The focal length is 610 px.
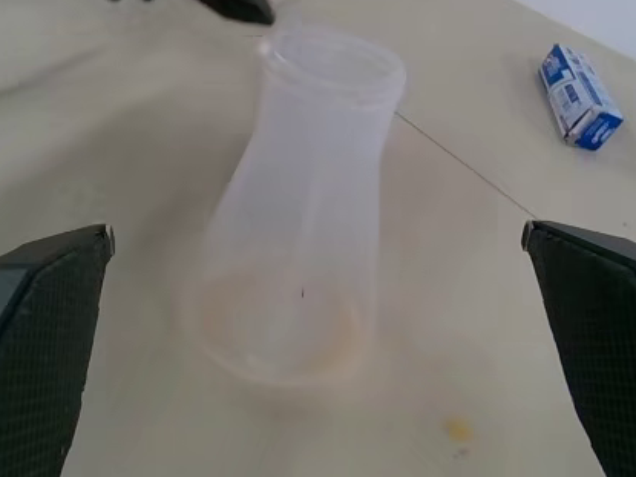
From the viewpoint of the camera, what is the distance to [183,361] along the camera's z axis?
25.1 cm

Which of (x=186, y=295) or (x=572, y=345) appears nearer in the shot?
(x=572, y=345)

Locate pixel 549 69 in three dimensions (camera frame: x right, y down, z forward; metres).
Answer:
(0.218, -0.160, 0.570)

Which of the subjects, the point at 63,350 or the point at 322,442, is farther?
the point at 322,442

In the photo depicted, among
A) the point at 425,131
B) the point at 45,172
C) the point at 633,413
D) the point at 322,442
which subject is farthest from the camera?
the point at 425,131

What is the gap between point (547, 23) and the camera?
758 mm

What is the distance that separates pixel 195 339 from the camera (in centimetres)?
26.1

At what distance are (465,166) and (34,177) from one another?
279 mm

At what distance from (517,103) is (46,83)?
387mm

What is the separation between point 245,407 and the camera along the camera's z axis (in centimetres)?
24.1

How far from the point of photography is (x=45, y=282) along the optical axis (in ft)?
0.239

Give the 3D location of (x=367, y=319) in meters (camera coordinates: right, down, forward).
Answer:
(0.023, 0.038, 0.291)

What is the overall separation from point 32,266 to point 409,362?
0.736ft

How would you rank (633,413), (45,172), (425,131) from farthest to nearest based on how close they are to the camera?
1. (425,131)
2. (45,172)
3. (633,413)

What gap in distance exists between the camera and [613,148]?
508 millimetres

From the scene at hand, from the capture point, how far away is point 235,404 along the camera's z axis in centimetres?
24.1

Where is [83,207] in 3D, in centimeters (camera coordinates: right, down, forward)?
(-12.2, -1.6, 30.8)

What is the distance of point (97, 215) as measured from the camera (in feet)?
1.002

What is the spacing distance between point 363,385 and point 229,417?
60 mm

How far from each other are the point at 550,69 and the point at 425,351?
390 mm

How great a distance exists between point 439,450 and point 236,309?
0.105 metres

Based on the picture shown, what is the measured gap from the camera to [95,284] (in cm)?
9.3
